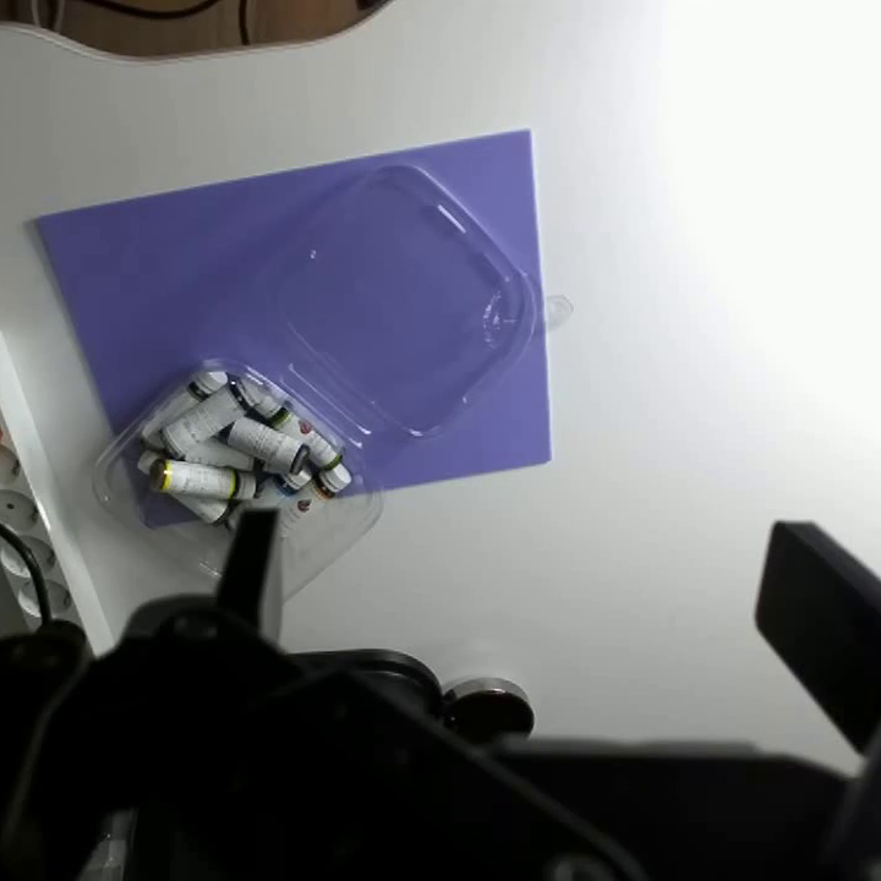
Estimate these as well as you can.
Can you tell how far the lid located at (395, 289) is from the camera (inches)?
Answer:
24.9 inches.
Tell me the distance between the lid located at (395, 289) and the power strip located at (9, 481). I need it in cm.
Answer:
They're about 31.3 centimetres apart.
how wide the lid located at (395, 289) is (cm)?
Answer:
18.2 centimetres, roughly.
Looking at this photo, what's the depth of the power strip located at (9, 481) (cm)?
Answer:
The depth is 65.4 centimetres.
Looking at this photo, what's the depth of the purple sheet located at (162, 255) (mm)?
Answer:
Approximately 608 millimetres.
